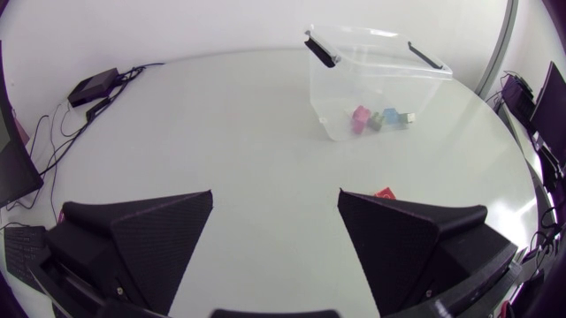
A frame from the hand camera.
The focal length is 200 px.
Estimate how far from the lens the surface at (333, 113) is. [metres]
0.429
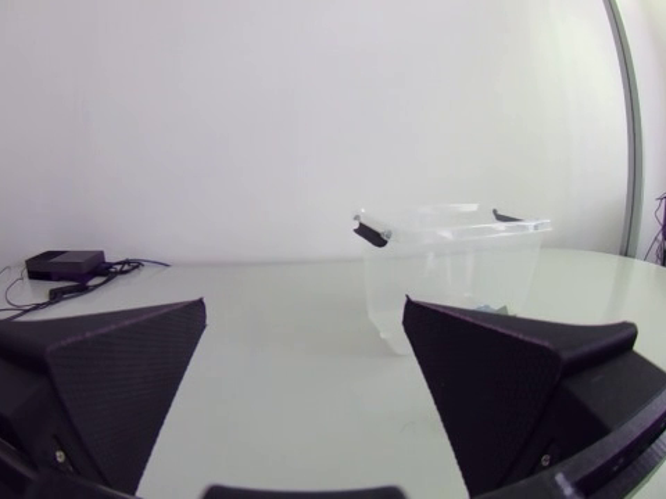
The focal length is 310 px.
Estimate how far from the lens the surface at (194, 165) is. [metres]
0.722
